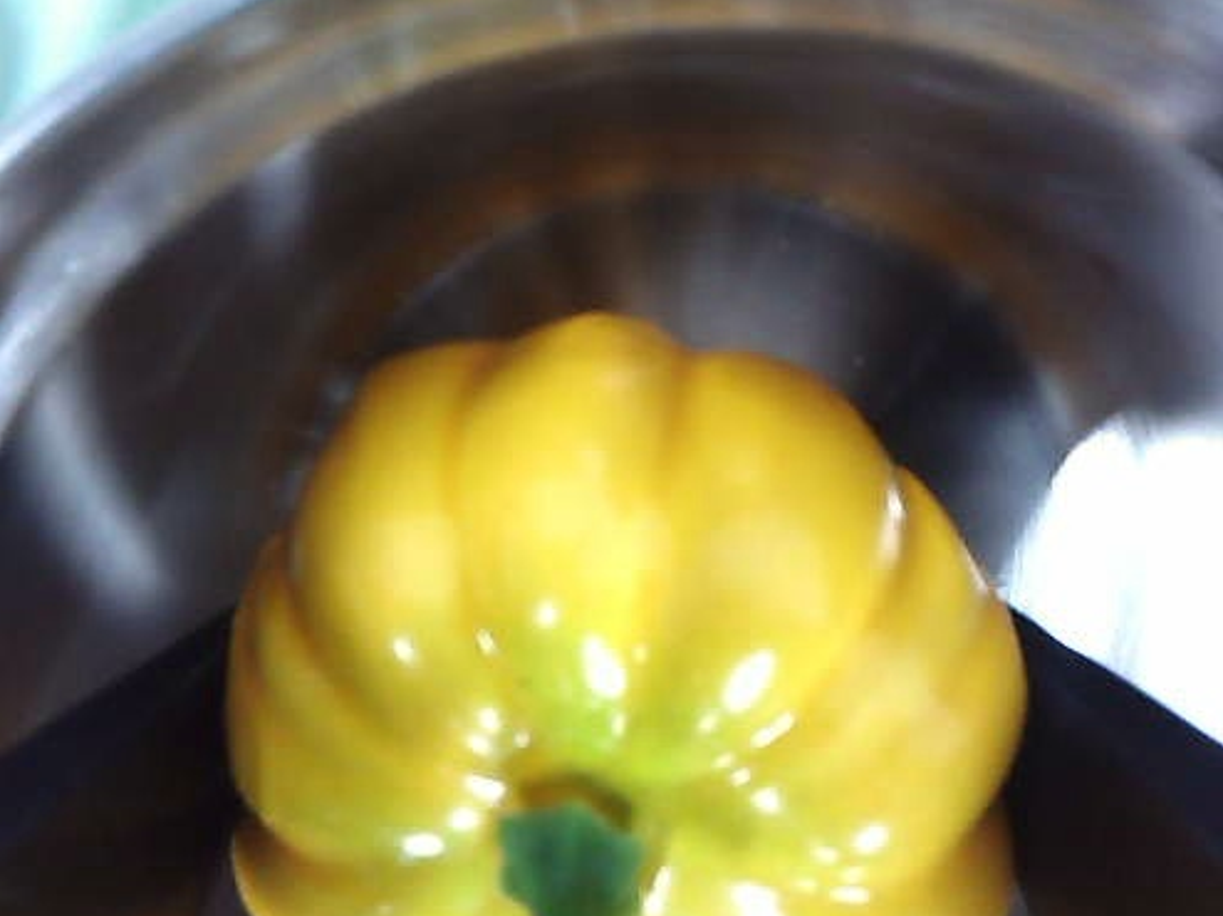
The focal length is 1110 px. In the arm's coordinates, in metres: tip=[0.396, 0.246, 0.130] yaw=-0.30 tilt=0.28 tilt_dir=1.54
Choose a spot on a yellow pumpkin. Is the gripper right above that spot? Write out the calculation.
Yellow pumpkin: at (617, 570)
Where the gripper would land: (620, 636)
Offset right in the picture ~ 0.002 m
Offset up in the picture ~ 0.020 m
Picture right, in the arm's axes = (cos(yaw), sin(yaw)) = (cos(-0.30), sin(-0.30)) = (0.955, -0.296)
Picture up, in the arm's axes = (-sin(yaw), cos(yaw)) = (0.296, 0.955)
Move = offset right * picture right + offset up * picture up = 0.002 * (0.955, -0.296) + 0.020 * (0.296, 0.955) = (0.008, 0.019) m
Goal = tip + move = (0.396, 0.246) + (0.008, 0.019) = (0.404, 0.265) m
Distance to move = sqrt(0.008**2 + 0.019**2) = 0.021 m
Lined up (within 0.02 m)? 0.021 >= 0.02, so no
